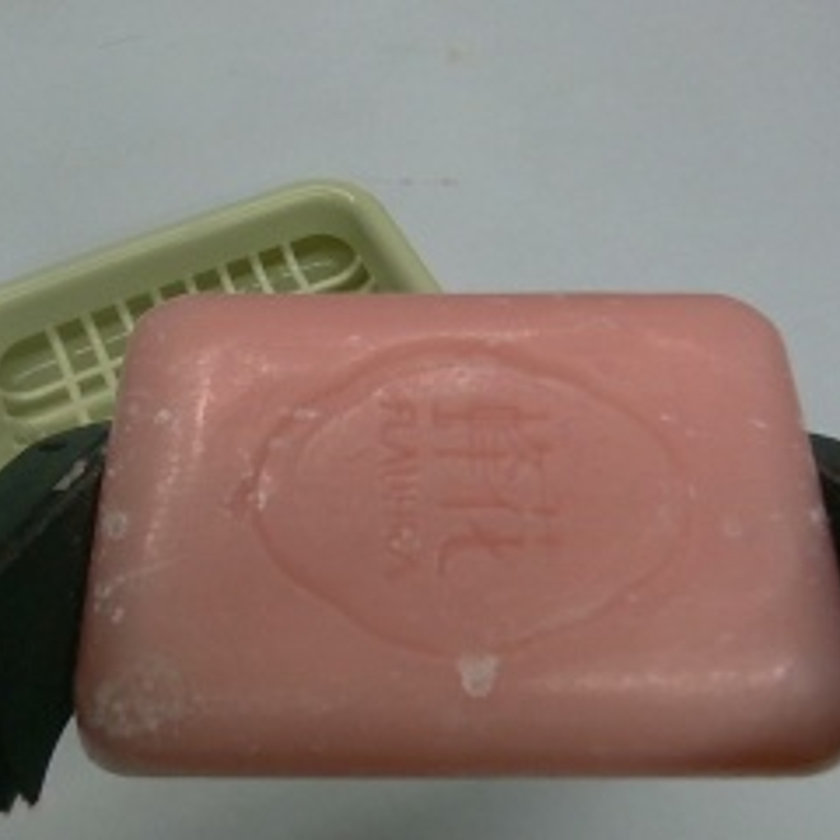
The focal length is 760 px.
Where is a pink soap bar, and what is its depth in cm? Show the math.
Pixel: (463, 558)
Edges: (99, 533), (824, 533)
Apparent size = 824 - 99 = 725 px
Actual size ≈ 7.1 cm
Depth = focal length × actual size / apparent size = 760 × 7.1 / 725 = 7.4 cm
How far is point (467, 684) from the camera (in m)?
0.067
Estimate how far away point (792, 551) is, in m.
0.072
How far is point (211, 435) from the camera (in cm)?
7.7
